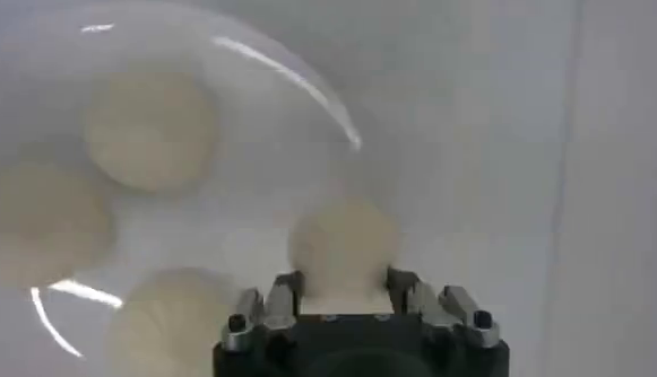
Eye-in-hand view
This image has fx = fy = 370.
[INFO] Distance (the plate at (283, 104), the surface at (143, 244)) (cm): 14.2
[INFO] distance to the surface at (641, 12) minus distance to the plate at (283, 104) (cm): 13.6
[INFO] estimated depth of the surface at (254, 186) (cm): 28.2
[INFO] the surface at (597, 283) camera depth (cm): 40.9
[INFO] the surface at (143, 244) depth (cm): 25.9
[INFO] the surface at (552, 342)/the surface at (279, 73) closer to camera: surface at (279, 73)
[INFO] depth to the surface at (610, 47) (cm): 40.2
